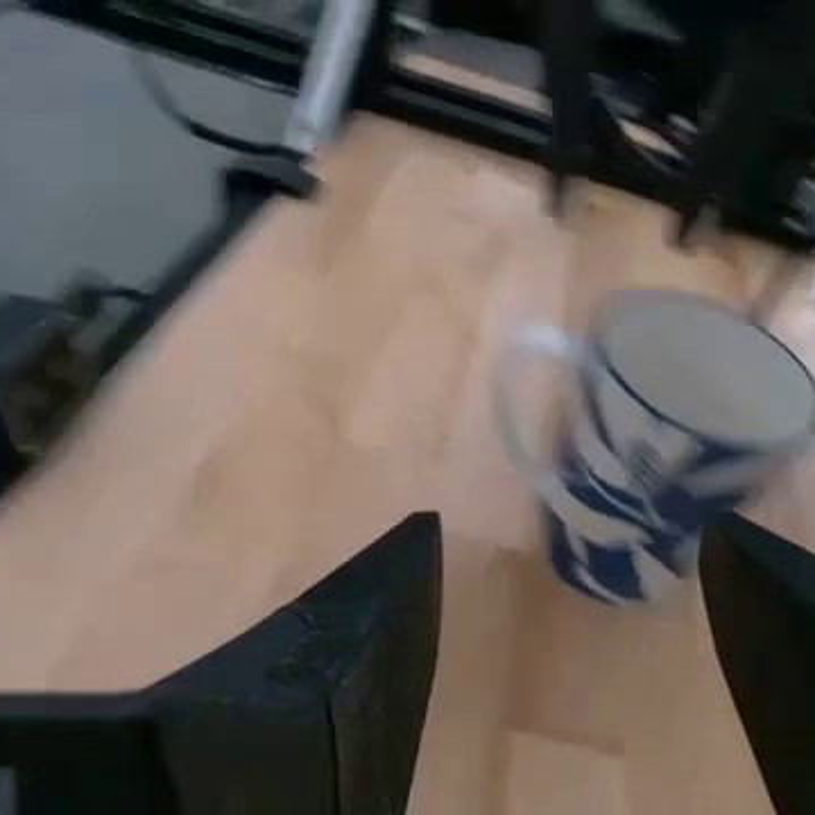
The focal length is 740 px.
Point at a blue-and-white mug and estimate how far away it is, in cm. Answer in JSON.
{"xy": [700, 397], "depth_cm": 26.2}
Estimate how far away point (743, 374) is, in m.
0.272
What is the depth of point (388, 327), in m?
0.408
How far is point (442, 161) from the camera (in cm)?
58.0
